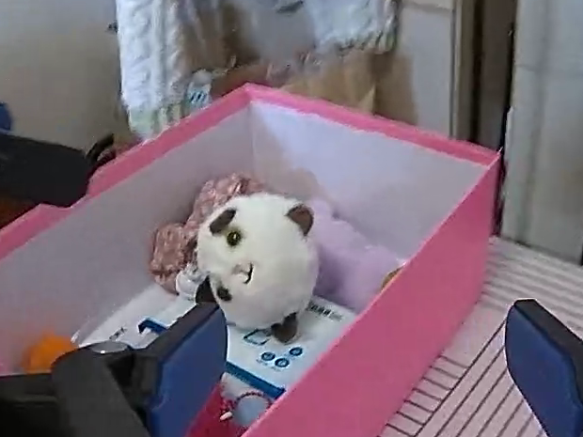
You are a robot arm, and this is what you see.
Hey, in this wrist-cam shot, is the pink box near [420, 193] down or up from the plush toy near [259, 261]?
up

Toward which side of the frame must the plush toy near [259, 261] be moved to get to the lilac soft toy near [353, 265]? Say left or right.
right

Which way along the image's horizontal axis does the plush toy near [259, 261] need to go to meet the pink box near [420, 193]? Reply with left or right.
right

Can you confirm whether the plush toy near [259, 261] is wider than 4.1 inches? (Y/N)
N.

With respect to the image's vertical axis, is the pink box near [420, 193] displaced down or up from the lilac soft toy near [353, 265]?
up

